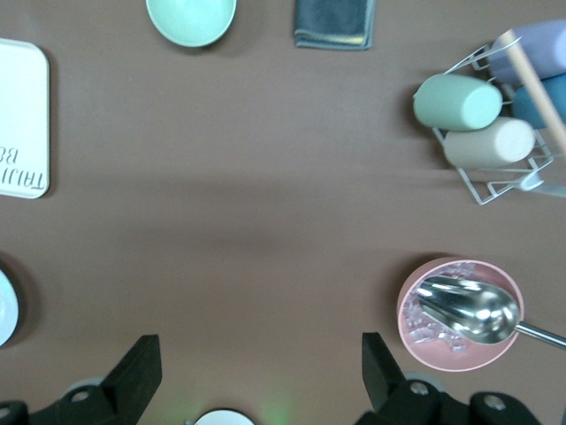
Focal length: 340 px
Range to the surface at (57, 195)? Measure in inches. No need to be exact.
25 inches.
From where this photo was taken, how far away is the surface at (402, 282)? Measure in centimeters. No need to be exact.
64 centimeters.
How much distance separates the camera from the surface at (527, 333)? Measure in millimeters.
554 millimeters.
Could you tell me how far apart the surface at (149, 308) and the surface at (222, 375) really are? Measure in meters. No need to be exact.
0.20 meters.
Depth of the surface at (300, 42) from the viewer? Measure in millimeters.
555 millimeters.
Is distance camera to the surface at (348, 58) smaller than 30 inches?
Yep.
